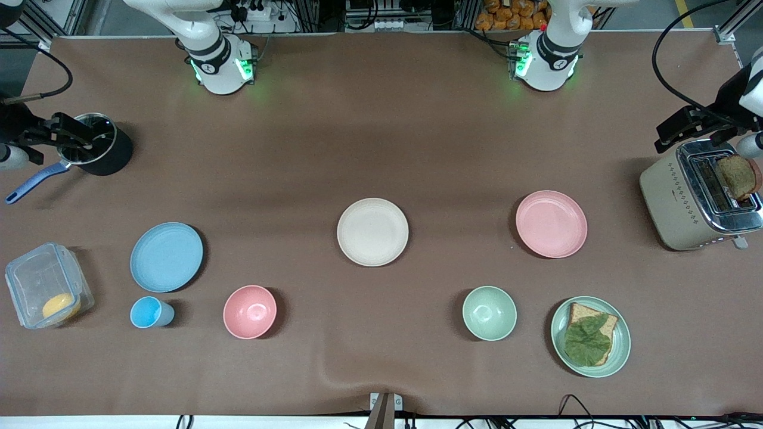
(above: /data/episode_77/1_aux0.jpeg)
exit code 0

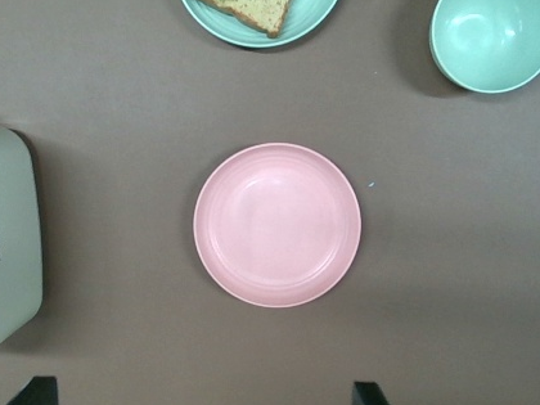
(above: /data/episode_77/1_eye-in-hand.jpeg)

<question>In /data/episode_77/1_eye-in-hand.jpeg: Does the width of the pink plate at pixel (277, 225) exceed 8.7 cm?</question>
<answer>Yes.</answer>
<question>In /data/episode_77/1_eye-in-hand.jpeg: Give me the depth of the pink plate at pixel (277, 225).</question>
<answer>61 cm.</answer>
